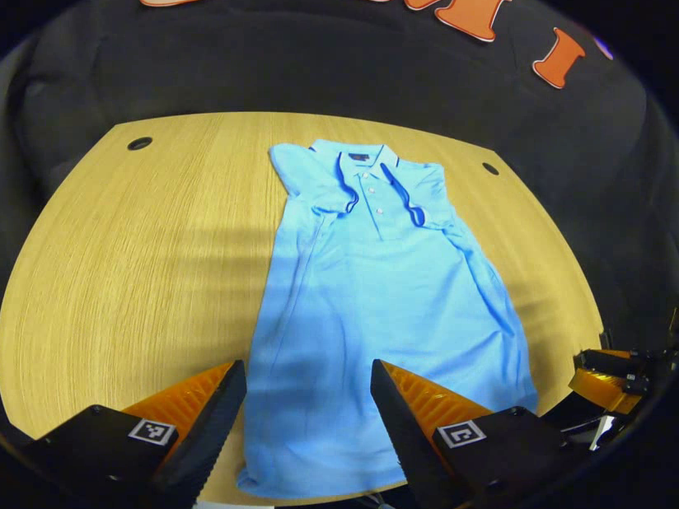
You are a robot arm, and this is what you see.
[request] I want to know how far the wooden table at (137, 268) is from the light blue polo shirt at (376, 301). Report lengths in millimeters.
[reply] Roughly 277 millimeters.
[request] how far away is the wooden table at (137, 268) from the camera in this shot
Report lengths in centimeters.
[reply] Roughly 23.6 centimeters.
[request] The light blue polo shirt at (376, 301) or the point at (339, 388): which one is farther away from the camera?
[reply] The light blue polo shirt at (376, 301).
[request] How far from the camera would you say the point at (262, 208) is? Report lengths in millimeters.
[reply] Roughly 333 millimeters.
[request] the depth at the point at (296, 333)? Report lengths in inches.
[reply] Roughly 9.5 inches.
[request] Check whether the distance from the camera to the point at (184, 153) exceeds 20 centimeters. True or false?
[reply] True.
